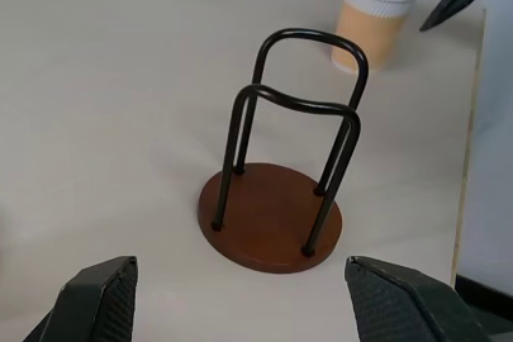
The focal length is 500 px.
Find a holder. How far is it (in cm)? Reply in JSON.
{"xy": [256, 231], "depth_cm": 35.2}
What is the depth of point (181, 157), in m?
0.409
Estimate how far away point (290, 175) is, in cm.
39.2
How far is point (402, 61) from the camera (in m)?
0.534
